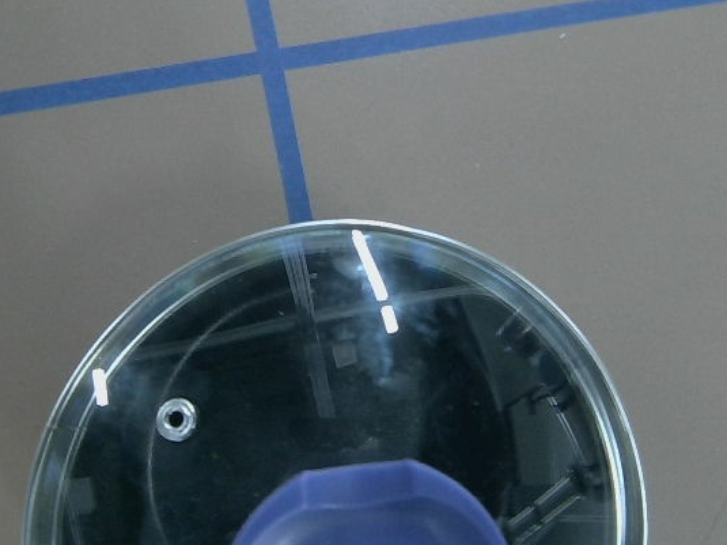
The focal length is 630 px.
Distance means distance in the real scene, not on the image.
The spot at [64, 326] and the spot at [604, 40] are twenty-seven centimetres apart.
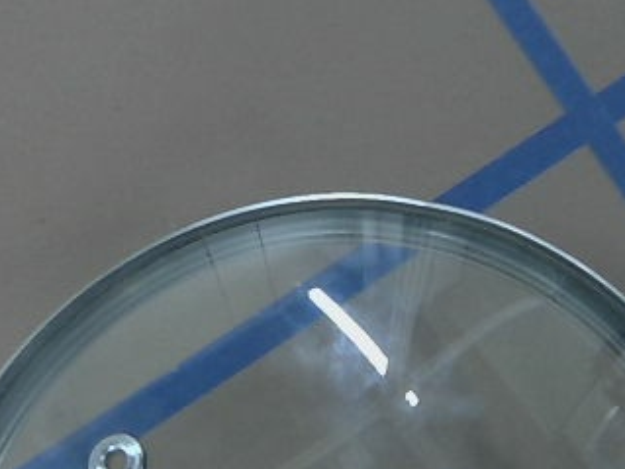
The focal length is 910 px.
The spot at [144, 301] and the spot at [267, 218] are four centimetres apart.
